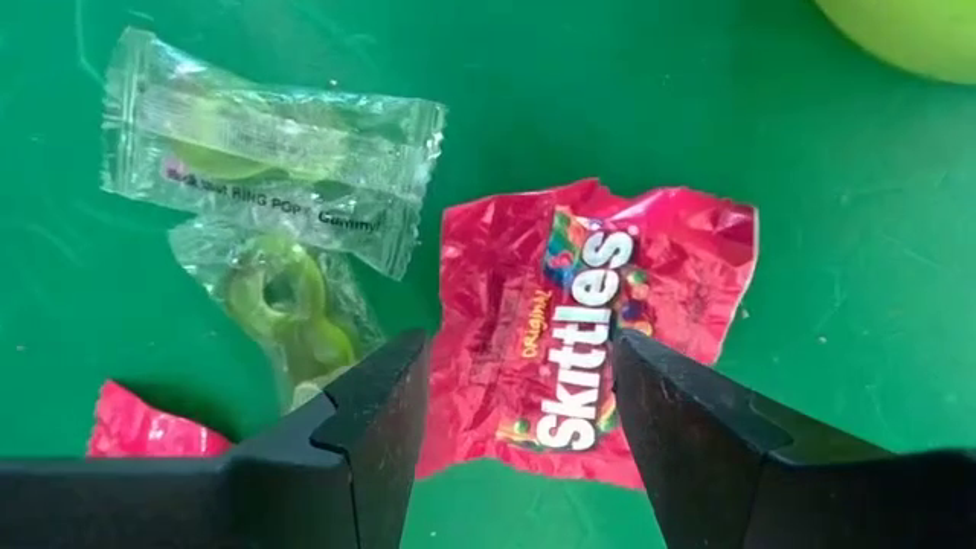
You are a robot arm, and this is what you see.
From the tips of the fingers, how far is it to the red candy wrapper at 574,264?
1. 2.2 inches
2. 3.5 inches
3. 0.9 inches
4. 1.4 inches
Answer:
3
